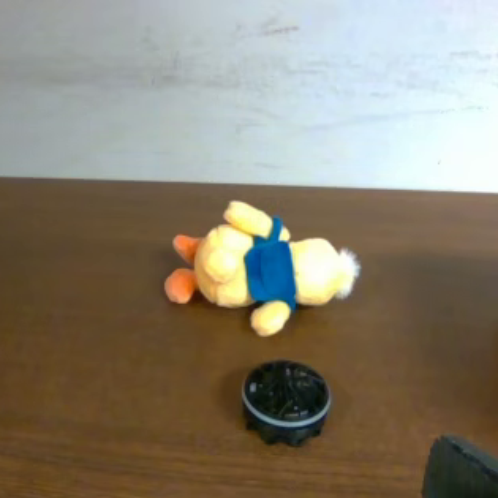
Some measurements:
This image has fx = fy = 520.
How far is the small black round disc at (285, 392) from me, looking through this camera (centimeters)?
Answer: 31 cm
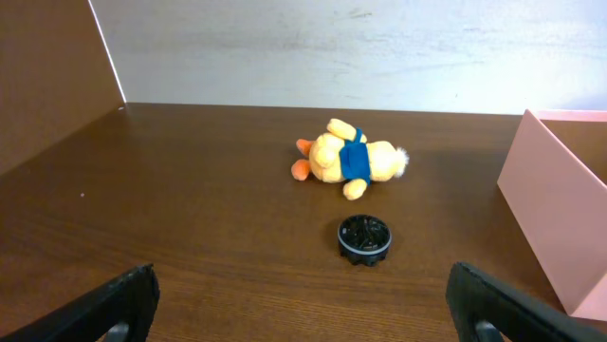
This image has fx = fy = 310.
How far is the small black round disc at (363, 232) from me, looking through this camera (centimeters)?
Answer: 31 cm
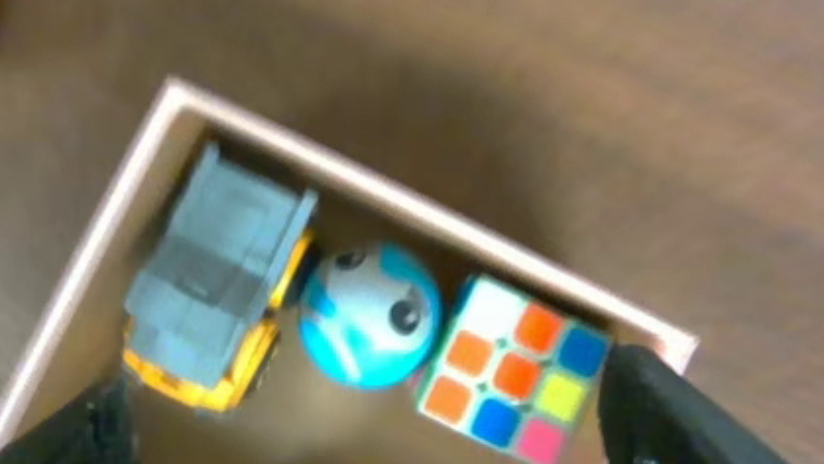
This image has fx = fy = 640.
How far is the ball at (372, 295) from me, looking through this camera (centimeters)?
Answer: 25 cm
